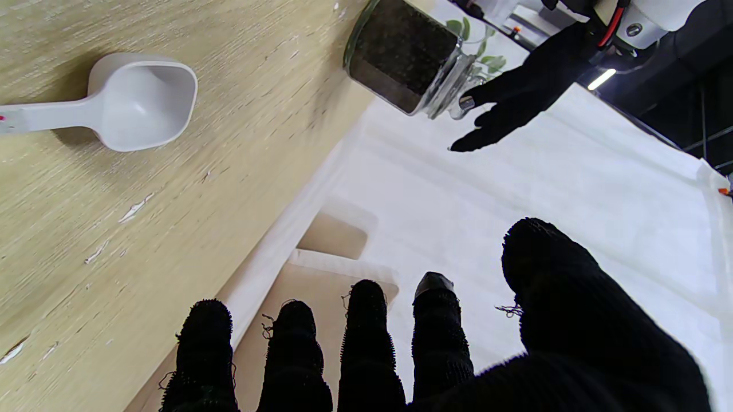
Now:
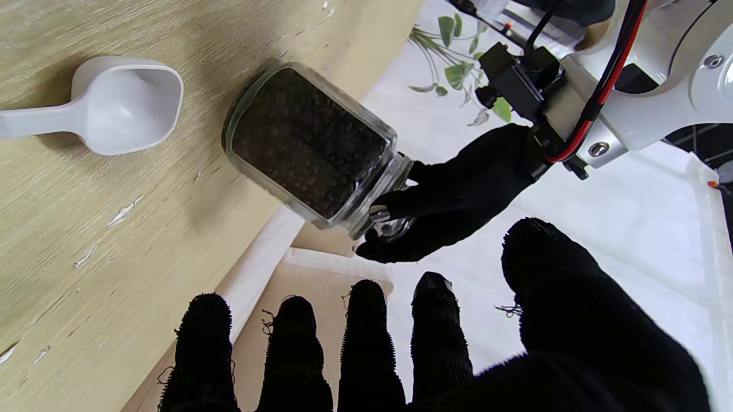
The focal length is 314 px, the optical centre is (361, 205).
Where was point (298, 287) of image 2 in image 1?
[303, 288]
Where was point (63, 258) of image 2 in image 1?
[74, 254]
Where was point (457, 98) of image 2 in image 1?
hidden
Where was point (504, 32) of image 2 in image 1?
[512, 36]
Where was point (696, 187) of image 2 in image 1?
[706, 194]
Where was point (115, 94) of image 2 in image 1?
[130, 91]
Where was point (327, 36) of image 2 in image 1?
[337, 37]
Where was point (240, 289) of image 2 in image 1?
[244, 291]
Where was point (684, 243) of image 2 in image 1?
[694, 250]
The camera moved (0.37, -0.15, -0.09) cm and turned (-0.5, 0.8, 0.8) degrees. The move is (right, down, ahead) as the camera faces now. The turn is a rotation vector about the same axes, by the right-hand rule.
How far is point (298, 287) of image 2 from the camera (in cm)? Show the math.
Same point in image 1: (303, 288)
Lens distortion: small
Corrected for the turn = (303, 288) rotated by (0.5, -0.8, -0.8) degrees = (300, 286)
Shift in x = 300 - 298 = 2 px, too small to triangulate
Estimated depth ~ 57.2 cm
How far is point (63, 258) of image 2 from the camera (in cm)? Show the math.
Same point in image 1: (74, 254)
Lens distortion: small
Corrected for the turn = (74, 254) rotated by (0.5, -0.8, -0.8) degrees = (67, 256)
Shift in x = 67 - 63 = 4 px, too small to triangulate
Estimated depth ~ 18.0 cm
